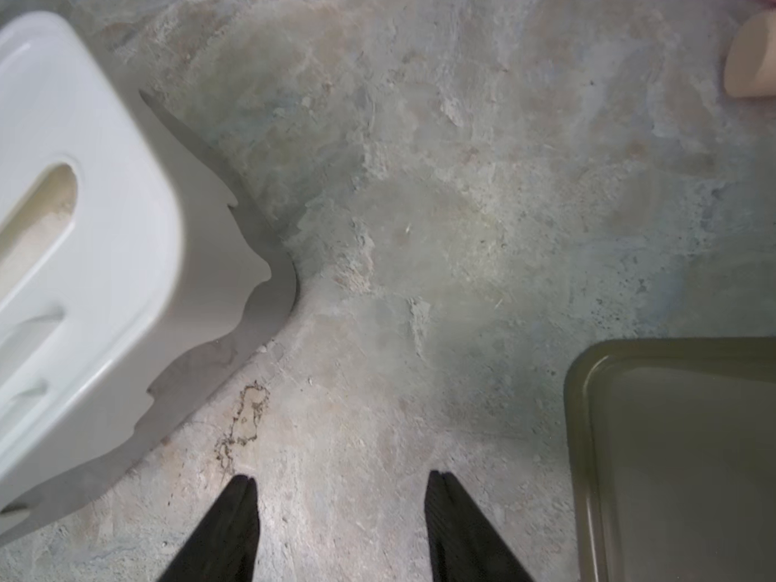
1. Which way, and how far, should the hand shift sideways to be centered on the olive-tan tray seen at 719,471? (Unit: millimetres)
Right: 124 millimetres.
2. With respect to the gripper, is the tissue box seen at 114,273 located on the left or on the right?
Left.
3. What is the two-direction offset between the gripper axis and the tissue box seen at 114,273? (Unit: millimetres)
Left: 61 millimetres; up: 44 millimetres.
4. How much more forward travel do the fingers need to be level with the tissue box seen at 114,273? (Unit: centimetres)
Around 2.9 centimetres.
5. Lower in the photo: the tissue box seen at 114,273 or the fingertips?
The fingertips.
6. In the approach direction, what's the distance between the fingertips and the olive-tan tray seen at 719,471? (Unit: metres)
Around 0.021 metres.
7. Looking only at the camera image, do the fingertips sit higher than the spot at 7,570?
Yes.
